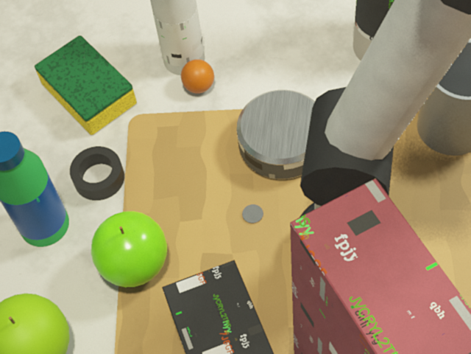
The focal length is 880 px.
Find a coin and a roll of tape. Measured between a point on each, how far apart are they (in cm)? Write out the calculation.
Coin: at (252, 214), depth ≈ 81.4 cm
Roll of tape: at (93, 159), depth ≈ 84.9 cm
Gap in the image plane ≈ 16.1 cm
Depth gap = 84.9 − 81.4 = 3.5 cm
Total distance = √(gap in the image plane² + depth gap²) = √(16.1² + 3.5²) = 16.5 cm
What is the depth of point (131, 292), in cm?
78.4
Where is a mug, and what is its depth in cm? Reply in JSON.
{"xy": [449, 110], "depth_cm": 77.6}
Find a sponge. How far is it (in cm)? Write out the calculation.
Position in the image: (86, 84)
Edge pixels: (55, 51), (117, 116)
Size in the image = √((117 − 55)² + (116 − 51)²) = 90 px
Real size ≈ 9.5 cm
Depth = focal length × real size / size in the image = 880 × 9.5 / 90 = 92.9 cm
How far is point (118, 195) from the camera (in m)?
0.838
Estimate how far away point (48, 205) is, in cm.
77.0
